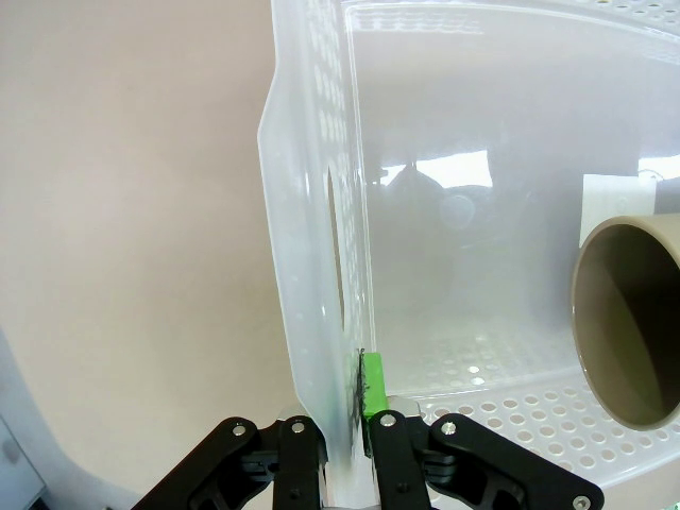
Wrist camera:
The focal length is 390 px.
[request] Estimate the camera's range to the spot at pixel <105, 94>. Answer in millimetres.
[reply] 196 millimetres
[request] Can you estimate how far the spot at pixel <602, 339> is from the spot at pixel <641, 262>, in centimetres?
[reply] 5.0 centimetres
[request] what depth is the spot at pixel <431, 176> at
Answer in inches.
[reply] 7.0 inches
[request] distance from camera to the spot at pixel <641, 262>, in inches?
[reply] 6.8 inches
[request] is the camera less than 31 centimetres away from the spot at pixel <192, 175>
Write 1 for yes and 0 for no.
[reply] 1
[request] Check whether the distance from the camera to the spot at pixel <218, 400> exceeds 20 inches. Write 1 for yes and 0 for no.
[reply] 0
